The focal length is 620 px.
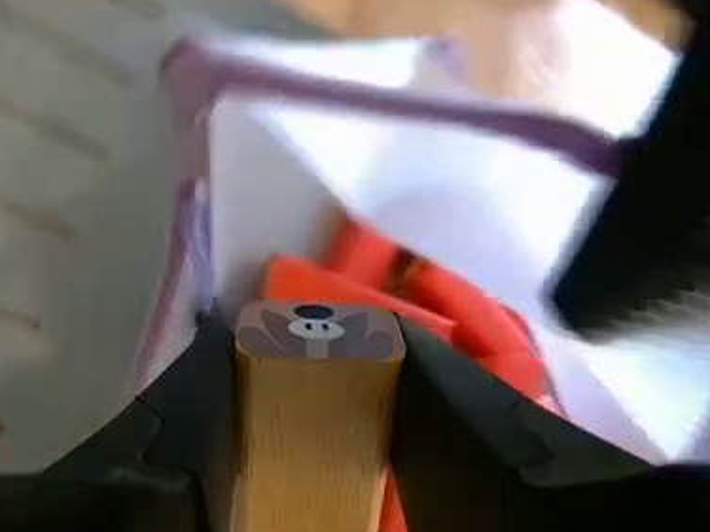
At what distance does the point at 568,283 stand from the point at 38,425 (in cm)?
15.4

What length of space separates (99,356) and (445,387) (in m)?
0.148

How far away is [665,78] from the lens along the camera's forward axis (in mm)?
131

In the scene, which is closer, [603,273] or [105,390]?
[603,273]

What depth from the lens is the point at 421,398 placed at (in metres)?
0.083

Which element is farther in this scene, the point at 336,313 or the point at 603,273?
the point at 603,273

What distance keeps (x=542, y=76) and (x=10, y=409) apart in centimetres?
33.9

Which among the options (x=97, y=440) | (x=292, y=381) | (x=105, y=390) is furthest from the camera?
(x=105, y=390)

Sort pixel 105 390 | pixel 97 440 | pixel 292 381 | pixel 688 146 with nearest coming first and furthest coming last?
pixel 97 440 < pixel 292 381 < pixel 688 146 < pixel 105 390

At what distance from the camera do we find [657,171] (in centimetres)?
12.8

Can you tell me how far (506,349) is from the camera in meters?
0.220

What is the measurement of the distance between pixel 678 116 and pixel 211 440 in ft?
0.355

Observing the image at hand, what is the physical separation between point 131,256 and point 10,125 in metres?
0.059

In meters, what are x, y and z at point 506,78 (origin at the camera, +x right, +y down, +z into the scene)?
(0.084, -0.106, 0.362)

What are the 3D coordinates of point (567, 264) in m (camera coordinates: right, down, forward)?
(0.045, -0.001, 0.142)

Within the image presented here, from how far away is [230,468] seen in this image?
0.252 feet

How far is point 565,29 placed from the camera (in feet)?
1.345

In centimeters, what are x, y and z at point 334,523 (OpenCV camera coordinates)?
(-0.4, 4.0, 9.9)

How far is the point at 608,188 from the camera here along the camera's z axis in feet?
0.446

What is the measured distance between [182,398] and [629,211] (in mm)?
99

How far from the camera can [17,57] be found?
19.1cm

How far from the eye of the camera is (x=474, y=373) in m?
0.086
